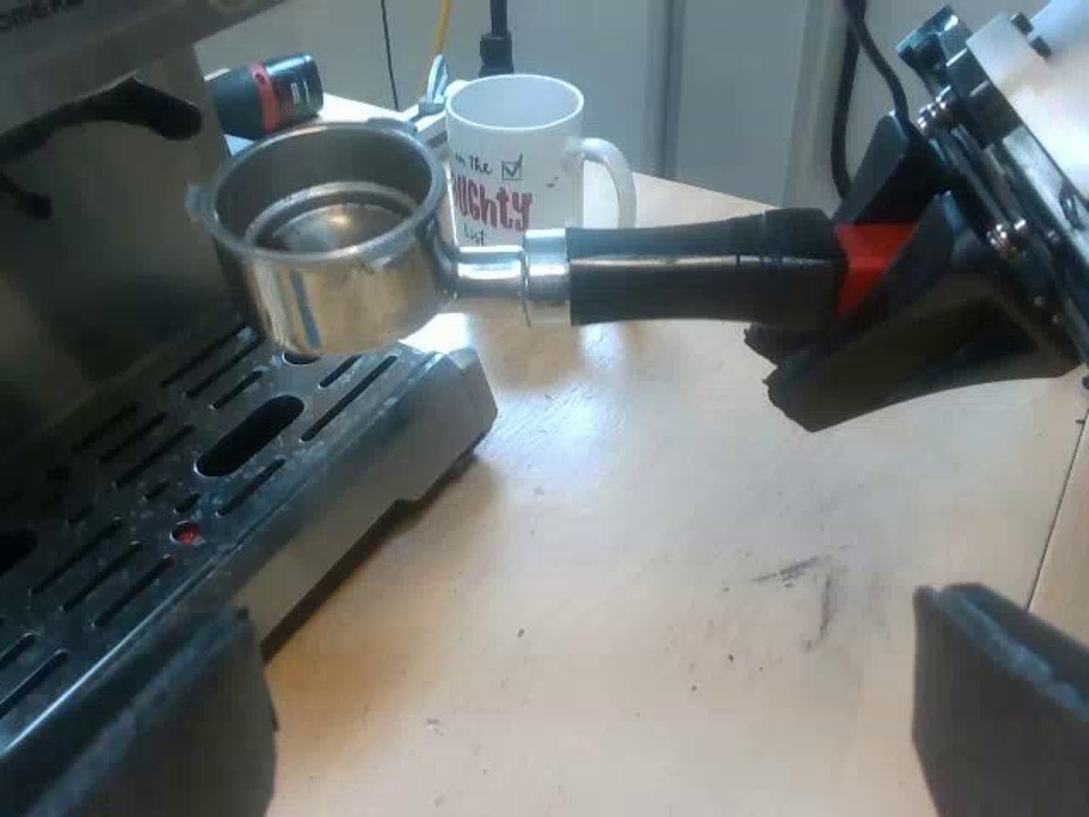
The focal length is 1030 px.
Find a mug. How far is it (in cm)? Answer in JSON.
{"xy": [519, 162], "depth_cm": 58.2}
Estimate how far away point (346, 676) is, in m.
0.408
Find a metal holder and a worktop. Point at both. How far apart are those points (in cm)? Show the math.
Metal holder: pixel (341, 298), depth ≈ 26.2 cm
Worktop: pixel (681, 545), depth ≈ 46.1 cm
Gap in the image plane ≈ 13.8 cm
Depth gap = 46.1 - 26.2 = 19.9 cm
Total distance = √(gap in the image plane² + depth gap²) = √(13.8² + 19.9²) = 24.2 cm
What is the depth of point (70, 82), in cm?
28.0
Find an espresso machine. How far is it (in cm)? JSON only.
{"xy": [85, 222], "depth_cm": 42.3}
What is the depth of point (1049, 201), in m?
0.228
